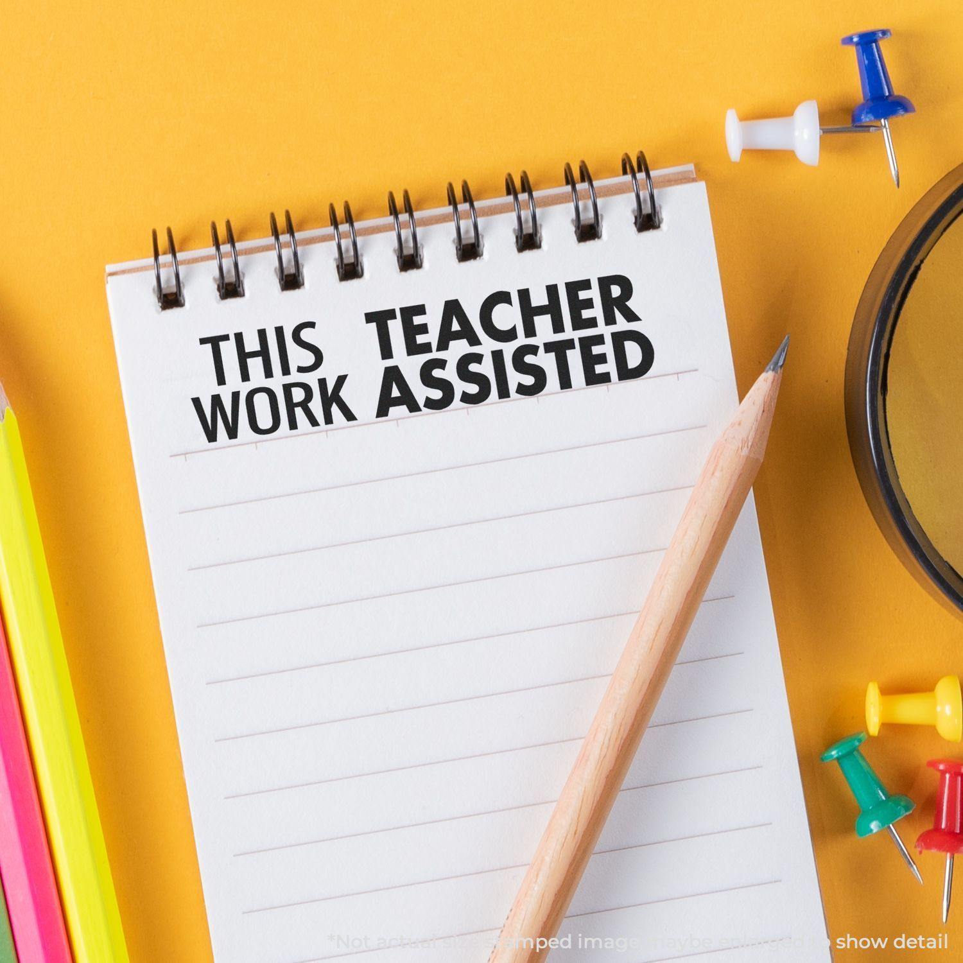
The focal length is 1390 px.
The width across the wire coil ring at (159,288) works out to 4 mm.
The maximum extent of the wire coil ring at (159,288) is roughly 12 mm.
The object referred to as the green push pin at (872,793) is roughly 23 mm long.
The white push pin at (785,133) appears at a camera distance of 200 mm.
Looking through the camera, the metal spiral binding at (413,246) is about 203 mm away.
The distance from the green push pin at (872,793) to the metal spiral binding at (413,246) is 104 mm.
